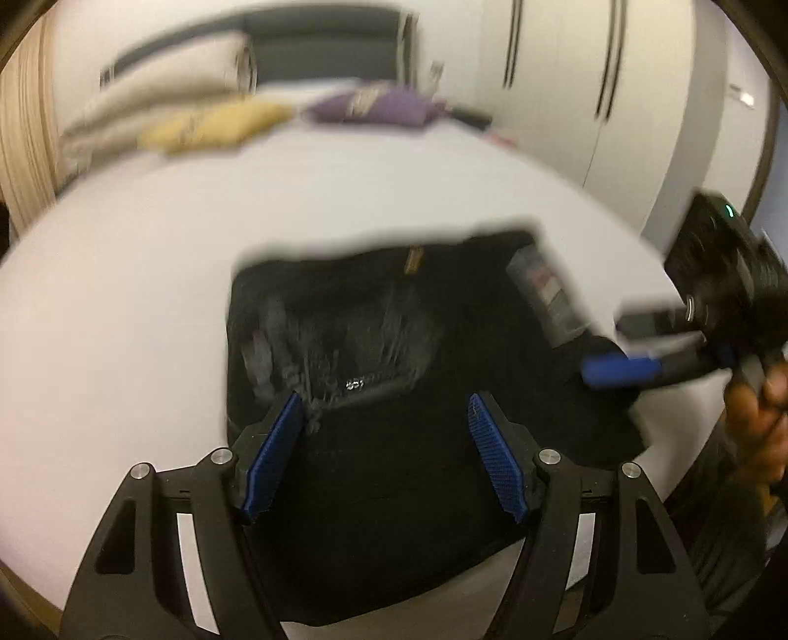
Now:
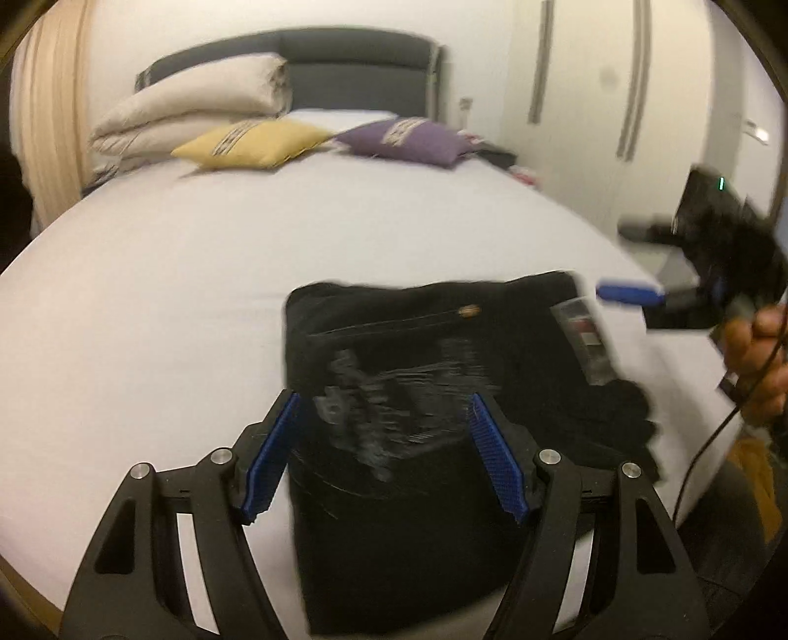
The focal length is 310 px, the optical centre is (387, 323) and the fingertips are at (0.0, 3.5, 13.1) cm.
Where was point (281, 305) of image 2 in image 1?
[231, 283]
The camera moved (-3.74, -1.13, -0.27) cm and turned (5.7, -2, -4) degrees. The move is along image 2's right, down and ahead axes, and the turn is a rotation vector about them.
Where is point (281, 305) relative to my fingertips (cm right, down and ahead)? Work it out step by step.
In image 1: (231, 283)
Lens distortion: too large to triangulate
Depth by eye ≈ 30.6 cm
Right of the camera ≈ -10.9 cm
Down from the camera ≈ -1.8 cm
From the fingertips = (right, down, depth) - fingertips = (-10.9, -1.8, 30.6) - (0.0, 3.5, 13.1) = (-10.9, -5.3, 17.5) cm
Between the fingers? no
